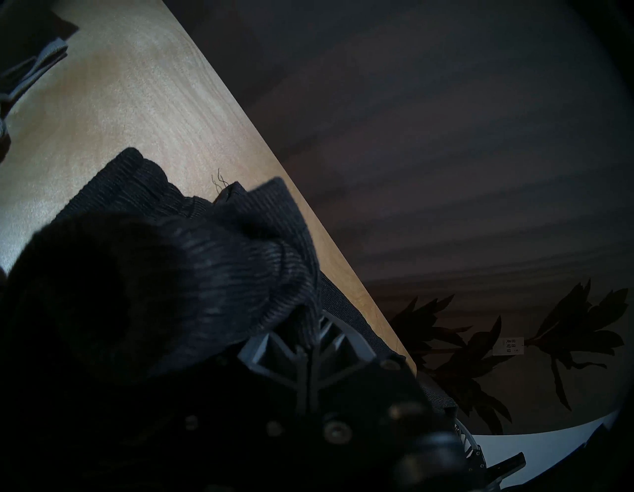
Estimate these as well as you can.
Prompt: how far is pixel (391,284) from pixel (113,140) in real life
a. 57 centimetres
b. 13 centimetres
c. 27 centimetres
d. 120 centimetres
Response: d

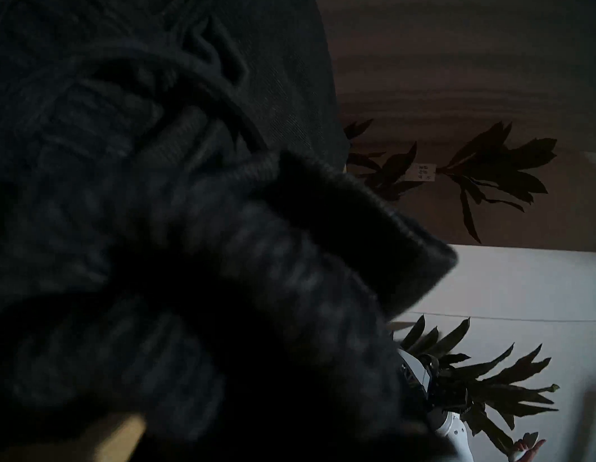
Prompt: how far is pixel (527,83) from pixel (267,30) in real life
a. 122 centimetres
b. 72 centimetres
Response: a

